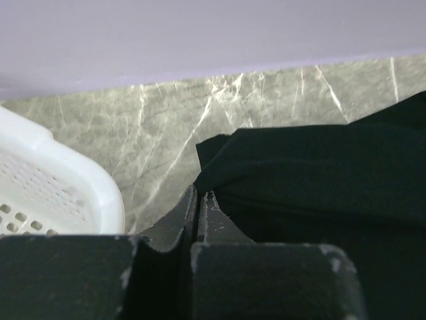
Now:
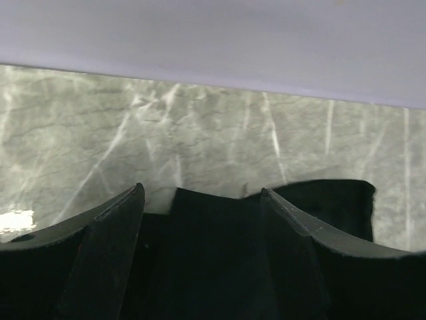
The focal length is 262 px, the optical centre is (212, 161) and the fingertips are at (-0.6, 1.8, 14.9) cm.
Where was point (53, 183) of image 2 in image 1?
[169, 143]
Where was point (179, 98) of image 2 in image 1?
[244, 82]
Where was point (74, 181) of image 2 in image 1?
[181, 141]
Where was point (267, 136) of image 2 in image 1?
[326, 96]
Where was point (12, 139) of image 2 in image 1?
[145, 121]
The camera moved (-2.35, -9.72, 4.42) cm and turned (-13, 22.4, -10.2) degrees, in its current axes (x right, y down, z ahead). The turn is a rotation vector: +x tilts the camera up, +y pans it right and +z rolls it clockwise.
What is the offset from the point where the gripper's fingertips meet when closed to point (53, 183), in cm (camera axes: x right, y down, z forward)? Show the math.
Match in image 1: (169, 143)
Lens distortion: small
Without the rotation = (169, 143) rotated by (13, -22.4, 10.2) degrees = (56, 53)
Parallax in y = 53 - 183 = -130 px
Pixels from centre = 53 - 161 = -108 px
Depth = (focal length * move down - pixels from centre * move ahead) / parallax = (262 * (-9.72) - (-108) * 4.42) / (-130) = (-2546.64 - (-477.36)) / (-130) = -2069.28 / (-130) = 15.9 cm
Right of the camera ≈ -9.8 cm
Down from the camera ≈ 1.4 cm
From the fingertips = (right, down, depth) - fingertips = (-9.8, 1.4, 15.9) - (-0.6, 1.8, 14.9) = (-9.2, -0.4, 1.0) cm
Is that point where the fingertips would close? no
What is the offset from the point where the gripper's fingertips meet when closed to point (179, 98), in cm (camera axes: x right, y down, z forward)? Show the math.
Match in image 1: (244, 82)
Lens distortion: small
Without the rotation = (244, 82) rotated by (13, -22.4, 10.2) degrees = (159, 7)
Parallax in y = 7 - 98 = -91 px
Pixels from centre = 7 - 161 = -154 px
Depth = (focal length * move down - pixels from centre * move ahead) / parallax = (262 * (-9.72) - (-154) * 4.42) / (-91) = (-2546.64 - (-680.68)) / (-91) = -1865.96 / (-91) = 20.5 cm
Right of the camera = (x - centre x) * depth / focal length = (179 - 212) * 20.5 / 262 = -2.6 cm
Down from the camera = (y - centre y) * depth / focal length = (98 - 161) * 20.5 / 262 = -4.9 cm
From the fingertips = (right, down, depth) - fingertips = (-2.6, -4.9, 20.5) - (-0.6, 1.8, 14.9) = (-2.0, -6.7, 5.6) cm
Is that point where the fingertips would close? no
